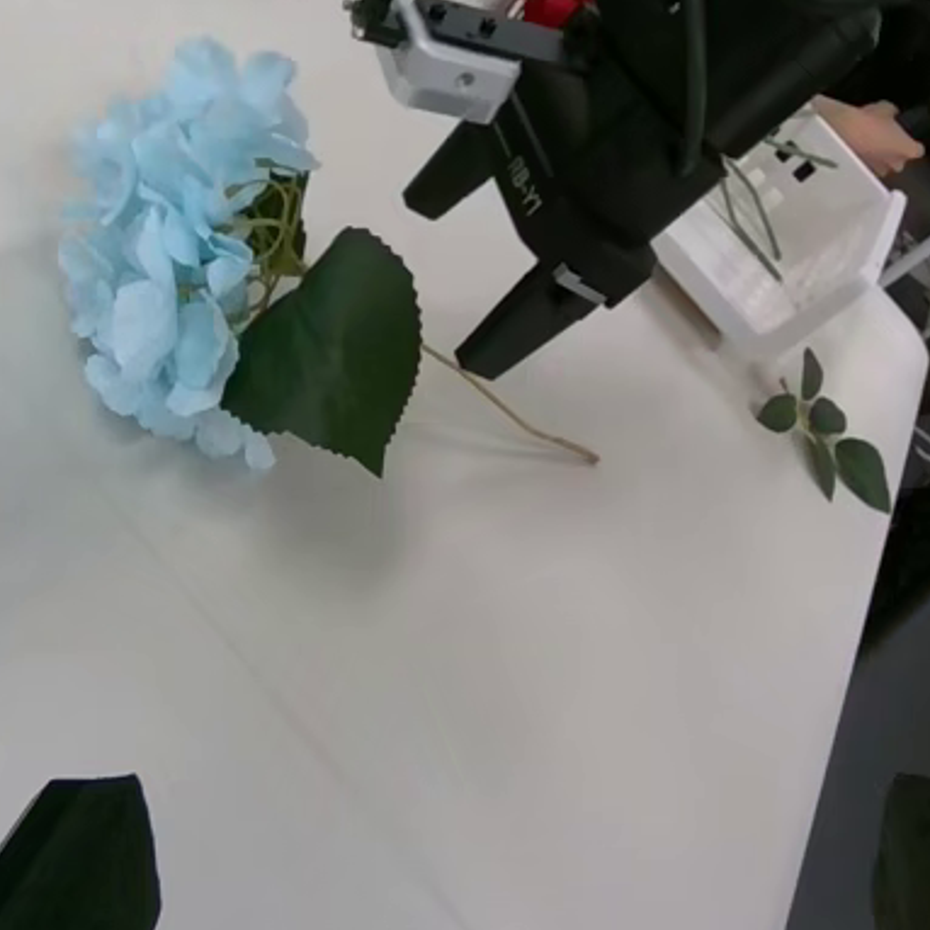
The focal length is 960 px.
In this wrist-camera shot, is the leaf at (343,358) to the right or the left of the bloom?
=> right
Given a 130 mm finger opening, is the leaf narrow enough? (yes/no)
=> yes
